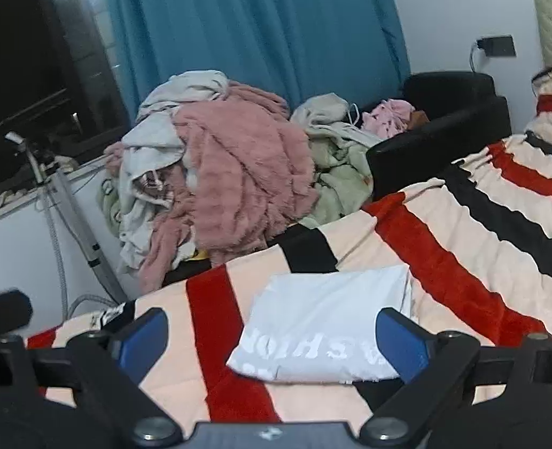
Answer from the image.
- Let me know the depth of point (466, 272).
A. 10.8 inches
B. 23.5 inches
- B. 23.5 inches
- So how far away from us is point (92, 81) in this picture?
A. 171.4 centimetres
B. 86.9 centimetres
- A. 171.4 centimetres
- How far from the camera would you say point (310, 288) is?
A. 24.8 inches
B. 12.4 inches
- A. 24.8 inches
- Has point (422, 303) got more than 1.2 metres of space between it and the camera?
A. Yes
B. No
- B. No
